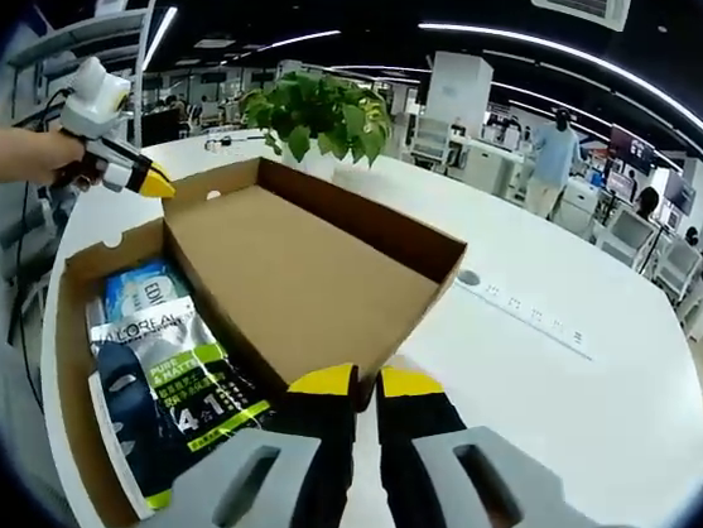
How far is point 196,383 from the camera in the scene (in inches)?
5.73

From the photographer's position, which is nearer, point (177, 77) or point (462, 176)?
point (462, 176)

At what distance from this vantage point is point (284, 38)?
424.4cm

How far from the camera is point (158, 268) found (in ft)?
0.87

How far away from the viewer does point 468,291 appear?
0.36 m

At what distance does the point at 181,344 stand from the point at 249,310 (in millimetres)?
65

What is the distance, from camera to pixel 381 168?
0.88 m

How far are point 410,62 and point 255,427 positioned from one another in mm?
6693

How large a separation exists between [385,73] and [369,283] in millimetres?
6688

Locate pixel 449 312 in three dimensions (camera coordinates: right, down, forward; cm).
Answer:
(12.7, 6.4, 32.5)

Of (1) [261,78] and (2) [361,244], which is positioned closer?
(2) [361,244]

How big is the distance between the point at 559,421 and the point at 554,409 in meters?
0.02

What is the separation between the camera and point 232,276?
21.1 centimetres

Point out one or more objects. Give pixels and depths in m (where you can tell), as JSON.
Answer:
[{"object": "brown cardboard shoe box", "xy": [73, 366]}, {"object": "socket strip", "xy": [526, 311], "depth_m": 0.333}]

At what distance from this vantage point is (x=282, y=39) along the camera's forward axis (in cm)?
428.8

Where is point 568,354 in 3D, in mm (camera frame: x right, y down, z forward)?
(296, 131, 260)

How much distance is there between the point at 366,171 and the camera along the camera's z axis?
83.0 cm
